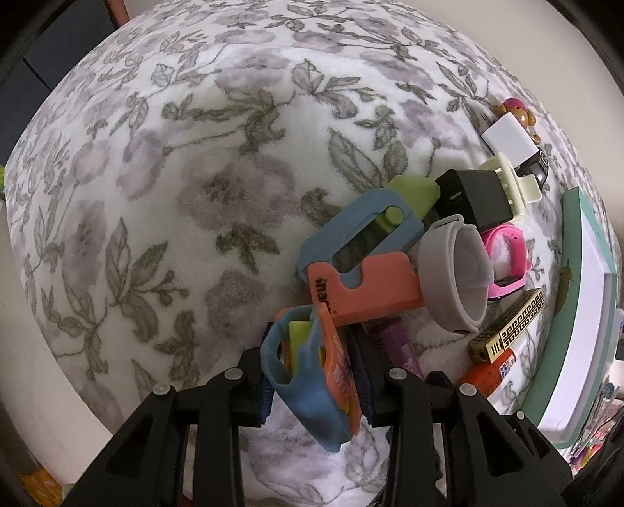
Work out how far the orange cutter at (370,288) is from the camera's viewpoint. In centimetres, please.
11.0 centimetres
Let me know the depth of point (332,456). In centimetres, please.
11.6 centimetres
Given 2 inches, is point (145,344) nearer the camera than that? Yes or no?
no
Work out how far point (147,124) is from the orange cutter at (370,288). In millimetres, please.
203 millimetres
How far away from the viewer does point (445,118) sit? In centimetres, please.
15.3 centimetres
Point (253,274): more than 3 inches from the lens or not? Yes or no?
yes
